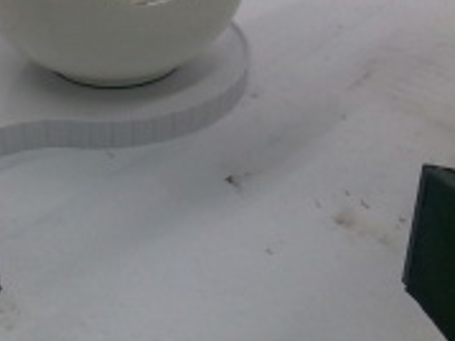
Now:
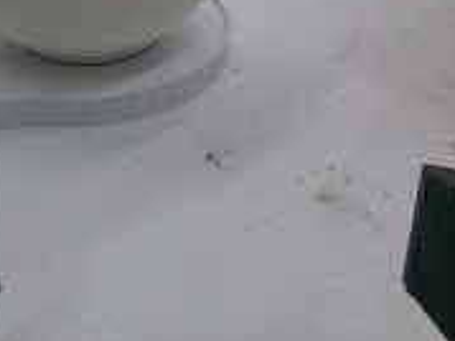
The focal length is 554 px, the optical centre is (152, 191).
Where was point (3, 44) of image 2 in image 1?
[32, 67]
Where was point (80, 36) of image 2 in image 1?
[108, 62]
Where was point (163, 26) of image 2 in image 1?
[187, 52]
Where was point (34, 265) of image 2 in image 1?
[63, 282]
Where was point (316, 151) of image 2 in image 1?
[333, 175]
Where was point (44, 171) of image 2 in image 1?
[71, 190]
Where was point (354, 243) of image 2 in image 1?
[371, 266]
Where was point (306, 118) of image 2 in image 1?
[323, 143]
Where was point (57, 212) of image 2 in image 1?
[84, 230]
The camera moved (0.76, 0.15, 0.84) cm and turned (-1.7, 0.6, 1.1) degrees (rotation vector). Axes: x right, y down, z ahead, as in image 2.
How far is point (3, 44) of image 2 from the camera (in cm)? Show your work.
Match in image 1: (32, 67)
Lens distortion: small
Without the rotation = (32, 67) rotated by (1.7, -0.6, -1.1) degrees = (22, 52)
Shift in x = 22 - 3 = 19 px
Pixels from centre = 22 - 152 = -130 px
Depth = (focal length * move right - pixels from centre * move ahead) / shift = (554 * 0.76 - (-130) * 0.84) / 19 = (421.04 - (-109.2)) / 19 = 530.24 / 19 = 27.9 cm
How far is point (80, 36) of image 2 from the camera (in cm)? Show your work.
Match in image 1: (108, 62)
Lens distortion: small
Without the rotation = (108, 62) rotated by (1.7, -0.6, -1.1) degrees = (99, 45)
Shift in x = 99 - 80 = 19 px
Pixels from centre = 99 - 152 = -53 px
Depth = (focal length * move right - pixels from centre * move ahead) / shift = (554 * 0.76 - (-53) * 0.84) / 19 = (421.04 - (-44.52)) / 19 = 465.56 / 19 = 24.5 cm
